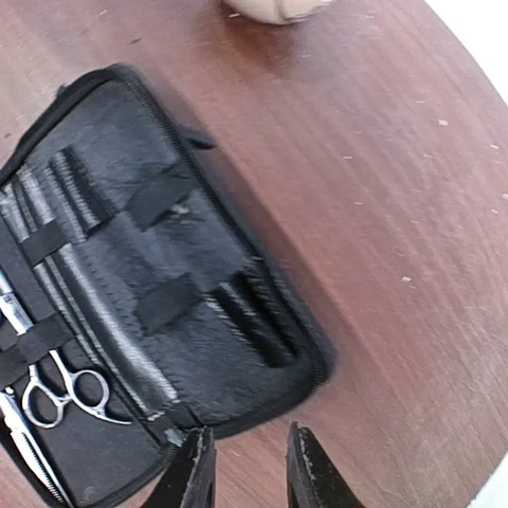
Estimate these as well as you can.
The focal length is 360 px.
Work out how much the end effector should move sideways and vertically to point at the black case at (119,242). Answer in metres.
0.07 m to the left, 0.01 m up.
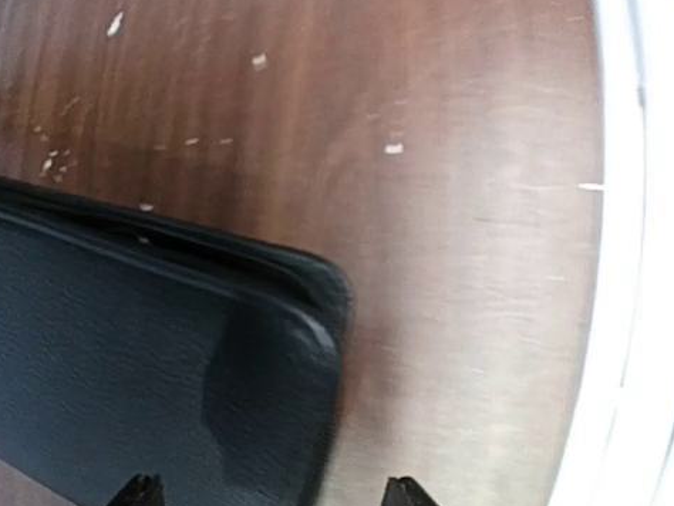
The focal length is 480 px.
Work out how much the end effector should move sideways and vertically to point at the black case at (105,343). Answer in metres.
0.05 m to the left, 0.01 m up.
